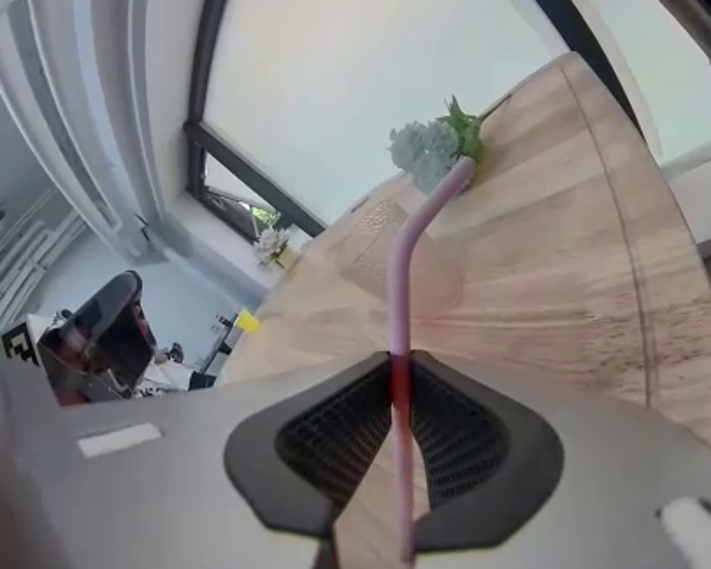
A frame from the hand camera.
Prompt: Between the surface at (171, 111) and the surface at (392, 118), which is at greater depth?
Response: the surface at (171, 111)

Prompt: Is the gap between the camera and the wooden table at pixel (585, 290) smaller than 20 cm?
Response: yes

Prompt: Quick one: the pink straw or the surface at (448, 90), which is farther out from the camera?
Response: the surface at (448, 90)

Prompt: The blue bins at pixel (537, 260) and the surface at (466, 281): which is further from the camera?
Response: No blue bins in view, so I can't say.

Prompt: How far is the surface at (190, 302) from the surface at (250, 192)? (in cm)
Response: 163.6 cm

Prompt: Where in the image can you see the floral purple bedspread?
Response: This photo doesn't show any floral purple bedspread.

